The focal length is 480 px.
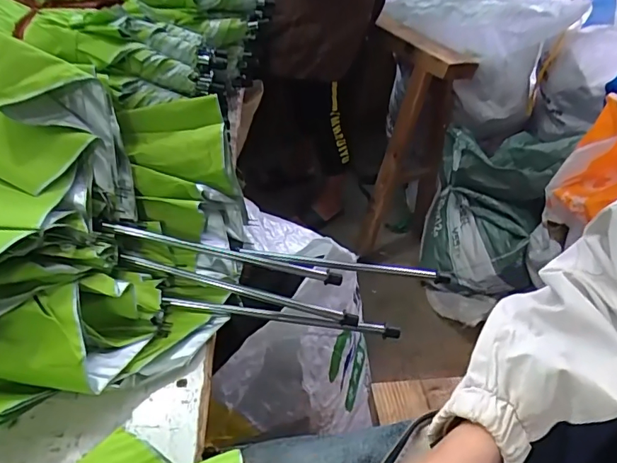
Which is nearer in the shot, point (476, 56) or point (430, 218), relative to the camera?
point (476, 56)

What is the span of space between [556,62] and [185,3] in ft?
3.54

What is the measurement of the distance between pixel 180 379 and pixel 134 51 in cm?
34.8

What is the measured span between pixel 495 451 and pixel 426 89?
1123 mm

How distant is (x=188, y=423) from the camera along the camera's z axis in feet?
1.35

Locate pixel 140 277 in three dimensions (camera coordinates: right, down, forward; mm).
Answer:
(-167, 45, 476)

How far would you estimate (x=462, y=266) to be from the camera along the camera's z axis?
1.40m

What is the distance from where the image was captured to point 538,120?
1490 millimetres

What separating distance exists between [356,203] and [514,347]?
153.1cm

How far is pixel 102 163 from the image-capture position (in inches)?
17.98

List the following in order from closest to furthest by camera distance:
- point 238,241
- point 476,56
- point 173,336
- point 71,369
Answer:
point 71,369
point 173,336
point 238,241
point 476,56

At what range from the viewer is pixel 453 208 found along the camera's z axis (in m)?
1.47

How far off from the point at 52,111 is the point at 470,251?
1.19 metres

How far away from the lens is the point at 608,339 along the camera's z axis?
32.6 centimetres

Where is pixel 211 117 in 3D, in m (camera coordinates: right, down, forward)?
(-0.104, -0.122, 0.514)

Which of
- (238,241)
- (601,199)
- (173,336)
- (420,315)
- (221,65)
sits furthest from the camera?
(420,315)

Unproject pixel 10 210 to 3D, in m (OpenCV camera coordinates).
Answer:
(-0.241, -0.017, 0.390)

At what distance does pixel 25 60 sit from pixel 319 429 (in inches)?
23.90

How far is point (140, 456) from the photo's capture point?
1.169 ft

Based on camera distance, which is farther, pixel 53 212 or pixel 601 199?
pixel 601 199

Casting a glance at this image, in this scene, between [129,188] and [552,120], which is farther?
[552,120]

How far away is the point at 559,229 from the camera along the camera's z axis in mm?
1217

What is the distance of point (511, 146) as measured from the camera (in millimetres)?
1314
